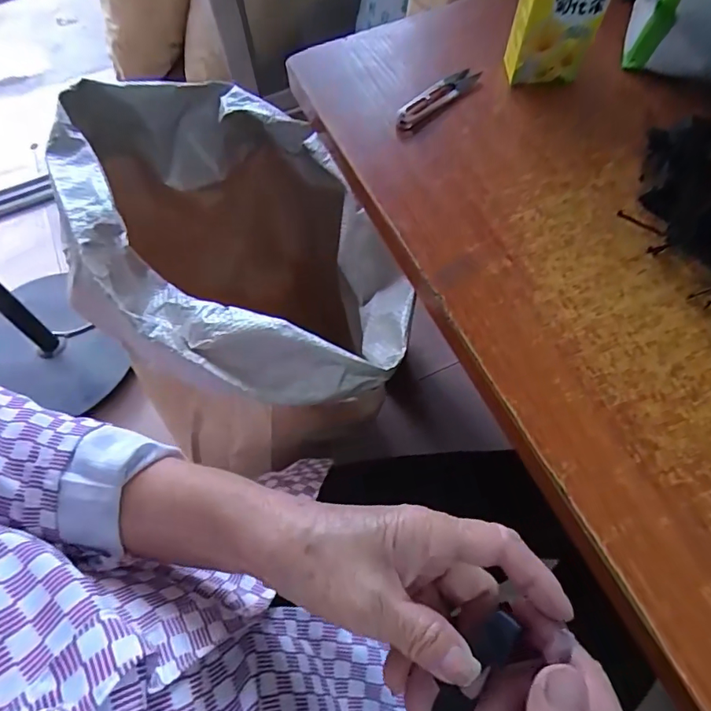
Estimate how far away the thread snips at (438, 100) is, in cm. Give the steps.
Endpoints: (396, 128), (480, 71)
Actual span ≈ 9.4 cm
Apparent span = √((480 − 396)² + (128 − 71)²) = 102 px
Focal length ≈ 480 px
Depth = focal length × actual span ÷ apparent span = 480 × 9.4 ÷ 102 = 44.2 cm
